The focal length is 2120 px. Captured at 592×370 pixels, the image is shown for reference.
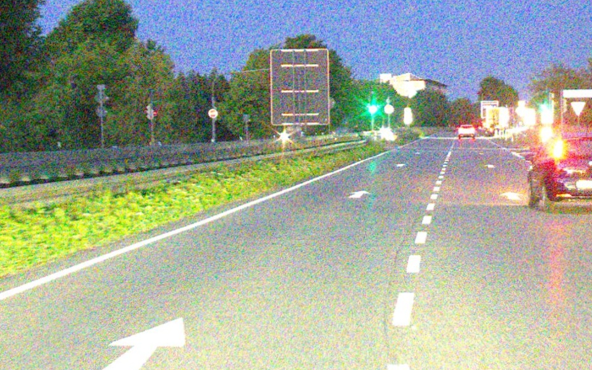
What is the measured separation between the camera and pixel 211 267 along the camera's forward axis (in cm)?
2261

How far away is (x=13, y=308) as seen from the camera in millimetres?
17276

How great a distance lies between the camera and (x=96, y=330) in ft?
51.5

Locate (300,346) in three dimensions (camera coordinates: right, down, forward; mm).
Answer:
(27, 1115, 14726)

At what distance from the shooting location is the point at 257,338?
1529cm

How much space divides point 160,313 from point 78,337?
5.99 ft

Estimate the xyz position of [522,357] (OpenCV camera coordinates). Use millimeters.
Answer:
(1520, 1146, 14206)

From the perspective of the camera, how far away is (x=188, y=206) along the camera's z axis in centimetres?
3423

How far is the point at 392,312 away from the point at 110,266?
227 inches

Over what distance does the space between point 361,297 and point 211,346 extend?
13.8 feet

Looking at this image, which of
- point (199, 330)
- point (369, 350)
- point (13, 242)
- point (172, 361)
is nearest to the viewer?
point (172, 361)

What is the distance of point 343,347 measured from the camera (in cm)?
1468

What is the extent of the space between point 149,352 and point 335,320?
2.85m

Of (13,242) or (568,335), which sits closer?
(568,335)

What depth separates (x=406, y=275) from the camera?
855 inches

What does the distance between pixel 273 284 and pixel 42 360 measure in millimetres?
6699

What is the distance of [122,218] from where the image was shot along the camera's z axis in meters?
28.0

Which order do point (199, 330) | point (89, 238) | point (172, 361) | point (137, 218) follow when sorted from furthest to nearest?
point (137, 218) > point (89, 238) > point (199, 330) > point (172, 361)

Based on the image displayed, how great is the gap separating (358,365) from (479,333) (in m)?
2.33

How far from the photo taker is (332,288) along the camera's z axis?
19.9 m

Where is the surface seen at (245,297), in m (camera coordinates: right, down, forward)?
(-0.44, 0.98, 18.54)

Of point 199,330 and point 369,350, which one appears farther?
point 199,330

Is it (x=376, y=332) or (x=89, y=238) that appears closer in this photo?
(x=376, y=332)
